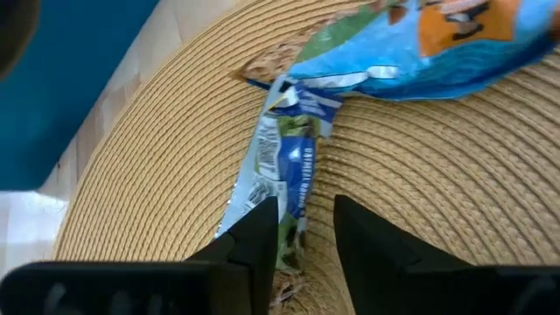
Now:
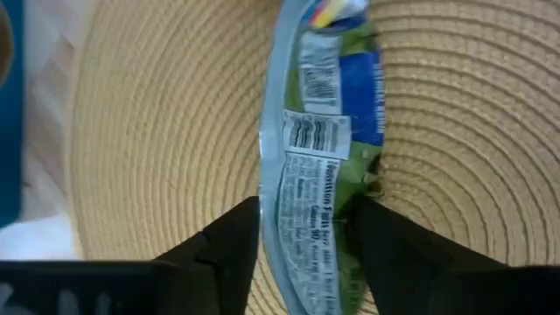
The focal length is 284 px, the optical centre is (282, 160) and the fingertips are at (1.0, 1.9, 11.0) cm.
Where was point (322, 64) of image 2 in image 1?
[269, 138]
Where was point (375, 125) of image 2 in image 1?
[298, 199]
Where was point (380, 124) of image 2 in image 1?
[301, 199]
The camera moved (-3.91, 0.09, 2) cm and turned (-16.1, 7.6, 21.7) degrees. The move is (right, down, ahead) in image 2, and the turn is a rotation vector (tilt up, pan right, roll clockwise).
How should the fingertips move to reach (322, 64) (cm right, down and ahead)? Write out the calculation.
Same point in image 1: (269, 138)
Lens distortion: small
Without the rotation = (269, 138) rotated by (16.1, -7.6, -21.7) degrees = (206, 69)
Shift in x = 206 - 322 = -116 px
Pixels from centre = 206 - 282 = -76 px
Depth = (focal length × move right - pixels from centre × move ahead) / shift = (284 × (-3.91) - (-76) × 2) / (-116) = (-1110.44 - (-152)) / (-116) = -958.44 / (-116) = 8.3 cm
Right of the camera = (x - centre x) × depth / focal length = (322 - 282) × 8.3 / 284 = 1.2 cm
Down from the camera = (y - centre y) × depth / focal length = (64 - 160) × 8.3 / 284 = -2.8 cm
From the fingertips = (right, down, depth) - fingertips = (1.2, -2.8, 8.3) - (1.0, 1.9, 11.0) = (0.2, -4.7, -2.7) cm
Would closing now pinch that exact spot? no
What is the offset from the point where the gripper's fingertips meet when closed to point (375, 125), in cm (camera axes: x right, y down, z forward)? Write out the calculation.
Same point in image 1: (298, 199)
Lens distortion: small
Without the rotation = (298, 199) rotated by (16.1, -7.6, -21.7) degrees = (259, 119)
Shift in x = 259 - 375 = -116 px
Pixels from centre = 259 - 282 = -23 px
Depth = (focal length × move right - pixels from centre × move ahead) / shift = (284 × (-3.91) - (-23) × 2) / (-116) = (-1110.44 - (-46)) / (-116) = -1064.44 / (-116) = 9.2 cm
Right of the camera = (x - centre x) × depth / focal length = (375 - 282) × 9.2 / 284 = 3.0 cm
Down from the camera = (y - centre y) × depth / focal length = (125 - 160) × 9.2 / 284 = -1.1 cm
From the fingertips = (right, down, depth) - fingertips = (3.0, -1.1, 9.2) - (1.0, 1.9, 11.0) = (2.0, -3.0, -1.8) cm
Would closing now pinch that exact spot? no
